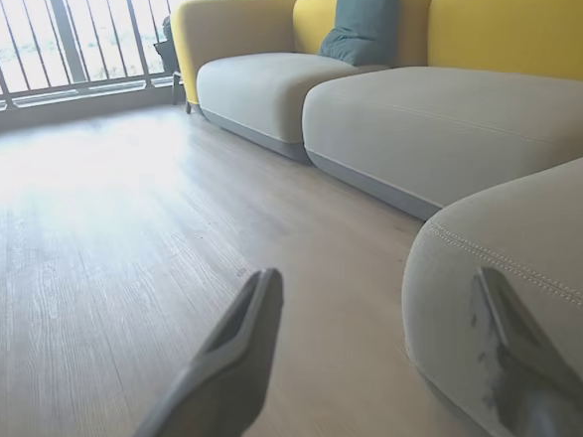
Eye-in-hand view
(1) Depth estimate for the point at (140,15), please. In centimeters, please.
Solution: about 328.6 centimeters
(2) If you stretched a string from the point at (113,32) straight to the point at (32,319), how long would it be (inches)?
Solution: about 101.1 inches
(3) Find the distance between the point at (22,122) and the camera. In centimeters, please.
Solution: about 312.3 centimeters
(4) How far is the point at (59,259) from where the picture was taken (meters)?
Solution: about 1.411 meters
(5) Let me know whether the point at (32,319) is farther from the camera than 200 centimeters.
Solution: no
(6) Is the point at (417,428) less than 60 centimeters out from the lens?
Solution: no
